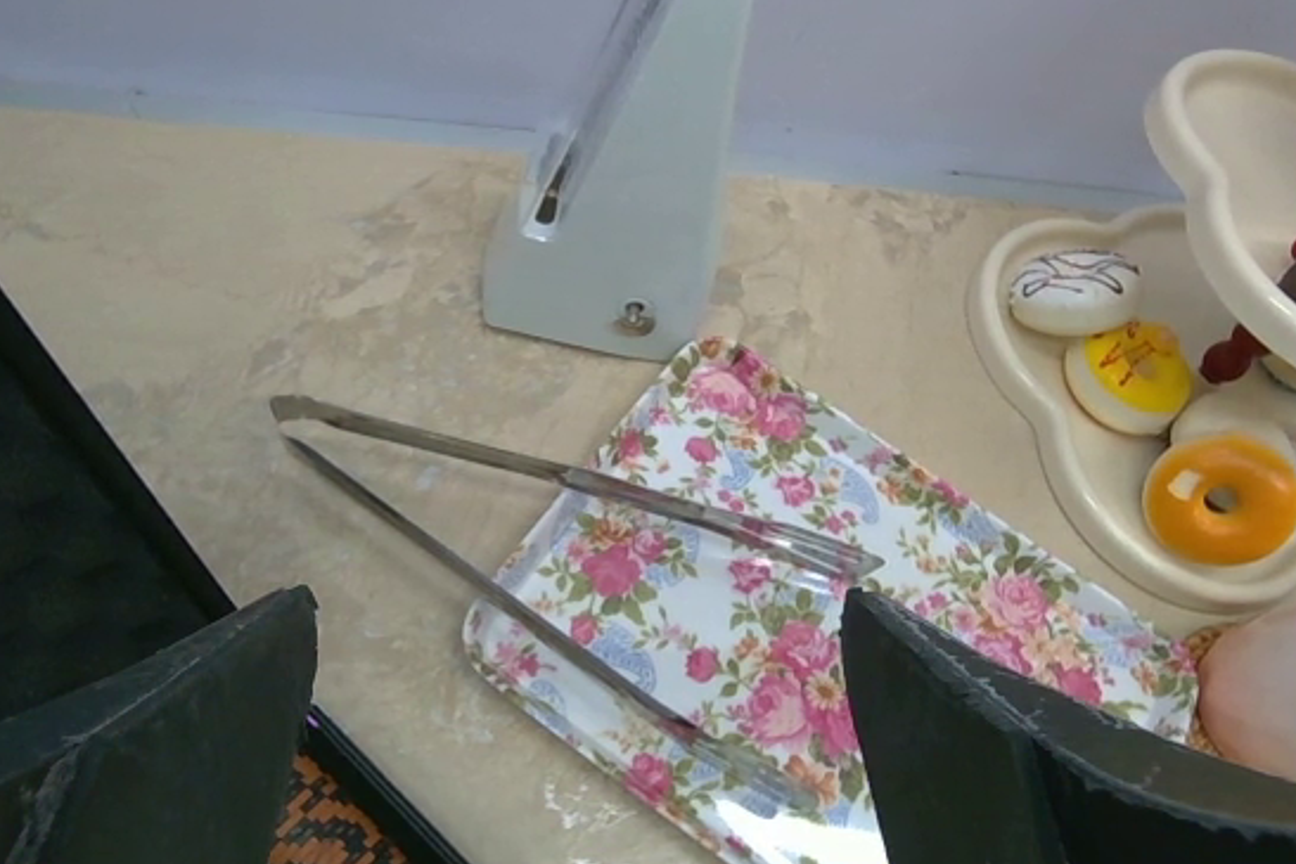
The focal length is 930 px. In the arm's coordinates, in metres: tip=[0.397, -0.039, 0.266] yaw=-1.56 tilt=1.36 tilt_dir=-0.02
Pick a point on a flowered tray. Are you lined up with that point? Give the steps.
Flowered tray: at (719, 628)
Going straight down, the gripper lands at: (489, 824)
Gap right in the picture ≈ 0.096 m
Gap up in the picture ≈ 0.084 m
Picture right, in the arm's axes = (cos(yaw), sin(yaw)) = (cos(-1.56), sin(-1.56)) = (0.011, -1.000)
Picture up, in the arm's axes = (-sin(yaw), cos(yaw)) = (1.000, 0.011)
Move = gap right * picture right + gap up * picture up = 0.096 * (0.011, -1.000) + 0.084 * (1.000, 0.011) = (0.085, -0.095) m
Target = tip + move = (0.397, -0.039) + (0.085, -0.095) = (0.482, -0.134) m
Distance to move = sqrt(0.085^2 + (-0.095)^2) = 0.127 m
Lined up (within 0.02 m)? 0.127 >= 0.02, so no
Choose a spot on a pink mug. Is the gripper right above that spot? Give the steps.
Pink mug: at (1287, 673)
Going straight down, the gripper lands at: (489, 824)
Gap right in the picture ≈ 0.330 m
Gap up in the picture ≈ 0.058 m
Picture right, in the arm's axes = (cos(yaw), sin(yaw)) = (cos(-1.56), sin(-1.56)) = (0.011, -1.000)
Picture up, in the arm's axes = (-sin(yaw), cos(yaw)) = (1.000, 0.011)
Move = gap right * picture right + gap up * picture up = 0.330 * (0.011, -1.000) + 0.058 * (1.000, 0.011) = (0.062, -0.329) m
Target = tip + move = (0.397, -0.039) + (0.062, -0.329) = (0.459, -0.368) m
Distance to move = sqrt(0.062^2 + (-0.329)^2) = 0.335 m
Lined up (within 0.02 m)? 0.335 >= 0.02, so no
